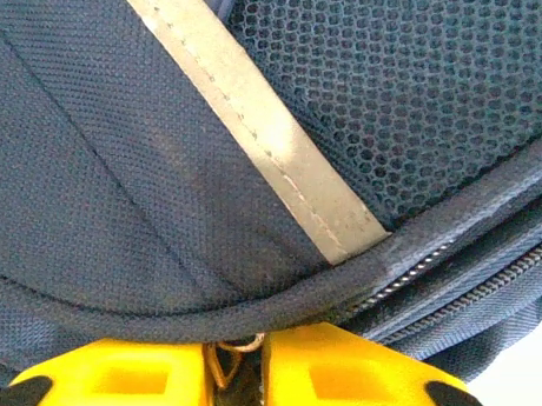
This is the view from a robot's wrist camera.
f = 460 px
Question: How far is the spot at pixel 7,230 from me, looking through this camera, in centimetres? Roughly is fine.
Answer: The camera is 8 centimetres from the spot at pixel 7,230.

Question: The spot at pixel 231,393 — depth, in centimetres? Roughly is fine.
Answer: That's 8 centimetres.

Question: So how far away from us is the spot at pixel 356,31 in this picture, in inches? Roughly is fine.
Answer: Around 3 inches.

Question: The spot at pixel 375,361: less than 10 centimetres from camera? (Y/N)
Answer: Y

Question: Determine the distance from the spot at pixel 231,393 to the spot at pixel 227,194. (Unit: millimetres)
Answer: That's roughly 36 millimetres.

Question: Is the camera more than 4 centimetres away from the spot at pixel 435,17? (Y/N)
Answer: Y

